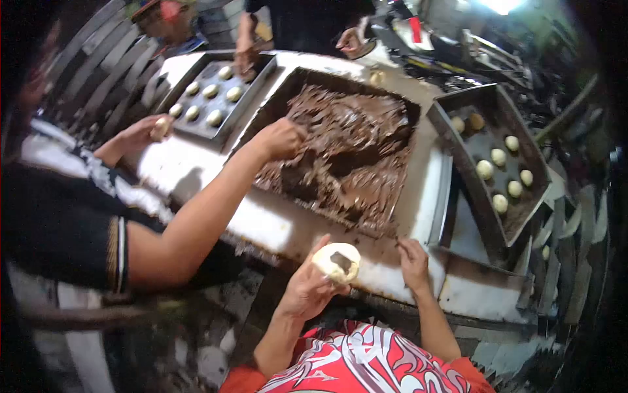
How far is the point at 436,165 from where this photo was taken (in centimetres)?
49.6

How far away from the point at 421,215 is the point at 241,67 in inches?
29.90

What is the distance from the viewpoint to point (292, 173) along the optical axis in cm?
46.8

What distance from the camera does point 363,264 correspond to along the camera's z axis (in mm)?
461

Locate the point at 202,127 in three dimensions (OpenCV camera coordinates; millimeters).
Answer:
(-383, -249, 597)

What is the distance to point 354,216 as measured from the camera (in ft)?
1.428

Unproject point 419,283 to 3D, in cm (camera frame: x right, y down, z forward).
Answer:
(21.8, 17.2, 35.3)

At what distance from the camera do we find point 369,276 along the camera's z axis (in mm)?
450

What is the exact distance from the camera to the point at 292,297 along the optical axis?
288 mm

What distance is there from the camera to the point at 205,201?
276 mm

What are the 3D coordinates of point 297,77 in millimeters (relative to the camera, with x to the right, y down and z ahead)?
(-51, -382, 557)

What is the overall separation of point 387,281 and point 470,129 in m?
0.473

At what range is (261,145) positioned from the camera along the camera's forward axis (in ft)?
1.171

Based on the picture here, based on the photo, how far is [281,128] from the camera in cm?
38.9
